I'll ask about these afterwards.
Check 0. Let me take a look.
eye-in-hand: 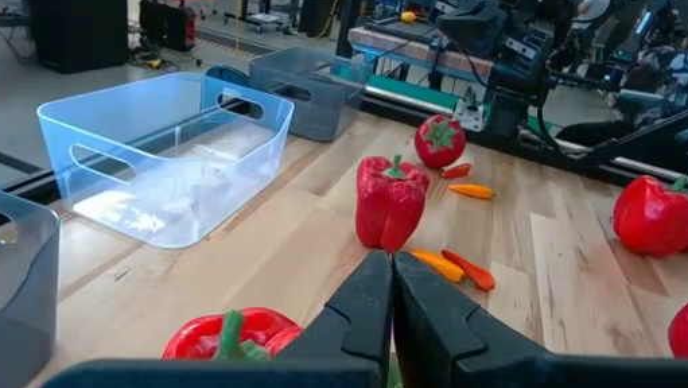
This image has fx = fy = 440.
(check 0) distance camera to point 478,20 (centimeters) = 50.9
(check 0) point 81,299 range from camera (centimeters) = 27.8
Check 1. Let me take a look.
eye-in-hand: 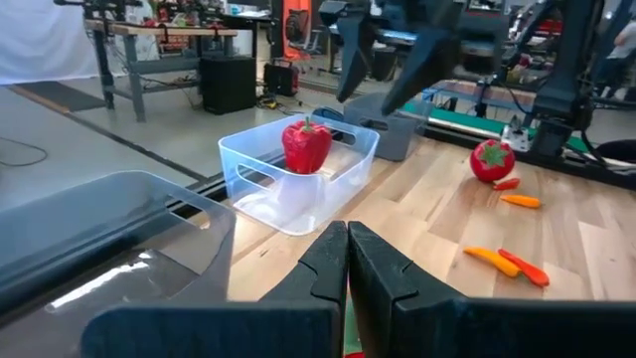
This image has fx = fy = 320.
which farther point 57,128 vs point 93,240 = point 57,128
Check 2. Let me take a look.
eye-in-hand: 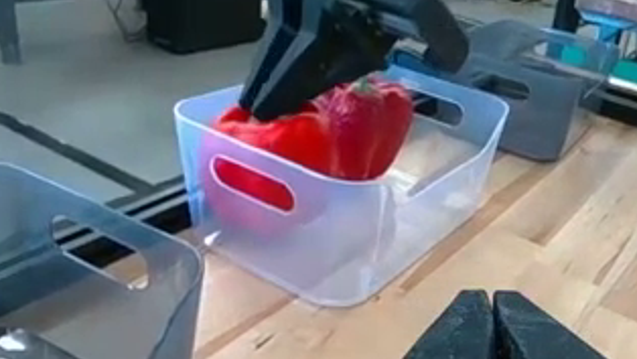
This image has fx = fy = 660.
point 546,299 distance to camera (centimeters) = 37.6
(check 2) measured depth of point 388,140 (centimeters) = 46.2
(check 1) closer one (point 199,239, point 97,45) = point 199,239
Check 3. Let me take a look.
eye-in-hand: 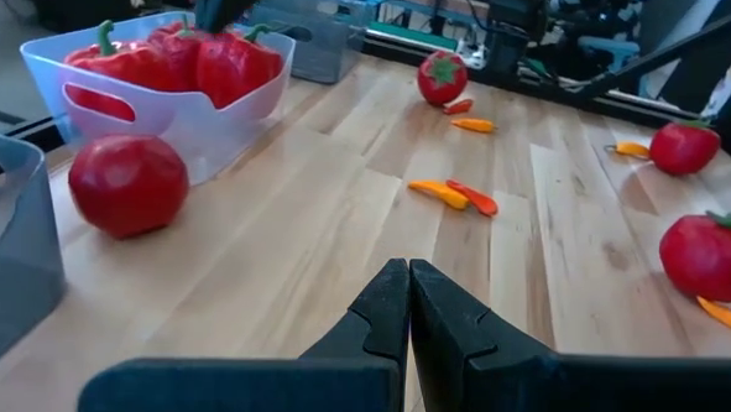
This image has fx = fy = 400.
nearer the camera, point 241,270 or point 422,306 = point 422,306
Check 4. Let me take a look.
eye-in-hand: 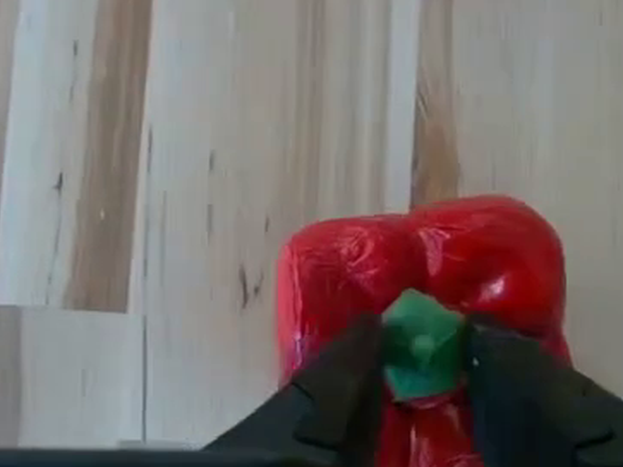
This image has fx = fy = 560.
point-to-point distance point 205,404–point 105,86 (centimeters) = 10.7
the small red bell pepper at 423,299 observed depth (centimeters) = 10.3
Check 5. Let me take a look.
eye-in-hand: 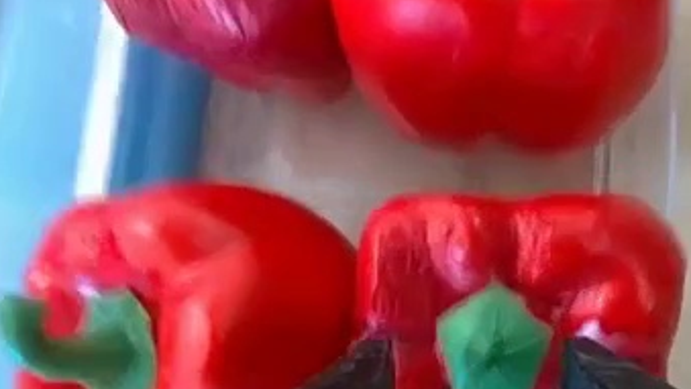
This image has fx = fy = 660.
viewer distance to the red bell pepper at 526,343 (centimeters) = 10.2
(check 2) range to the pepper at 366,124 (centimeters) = 44.4
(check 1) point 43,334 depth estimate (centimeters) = 22.7
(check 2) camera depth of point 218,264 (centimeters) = 38.8
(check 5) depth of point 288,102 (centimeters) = 22.1
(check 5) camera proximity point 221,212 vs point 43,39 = point 221,212
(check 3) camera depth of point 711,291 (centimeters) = 28.1
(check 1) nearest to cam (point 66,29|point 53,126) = point 53,126
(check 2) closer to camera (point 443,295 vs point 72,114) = point 443,295
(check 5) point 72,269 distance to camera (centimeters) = 13.0
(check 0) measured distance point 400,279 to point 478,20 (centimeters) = 49.9
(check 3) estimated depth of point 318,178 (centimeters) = 35.8
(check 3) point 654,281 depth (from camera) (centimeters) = 31.4
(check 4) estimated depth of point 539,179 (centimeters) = 17.2
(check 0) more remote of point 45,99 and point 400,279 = point 45,99
